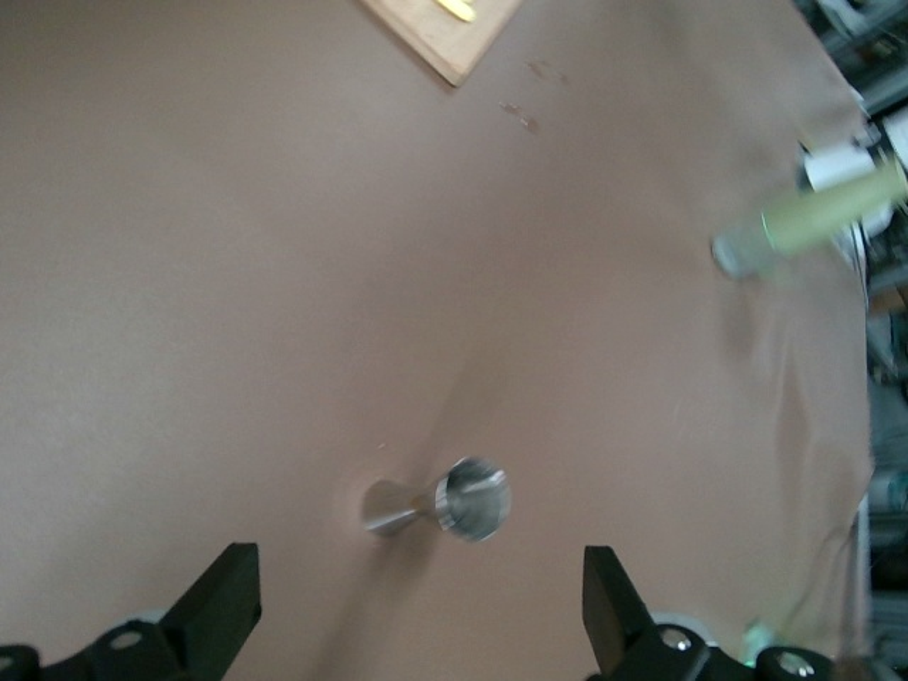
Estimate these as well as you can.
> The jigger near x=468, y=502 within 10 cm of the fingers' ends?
No
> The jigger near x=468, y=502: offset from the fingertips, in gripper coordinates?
1.6 cm to the right, 4.7 cm down, 16.4 cm forward
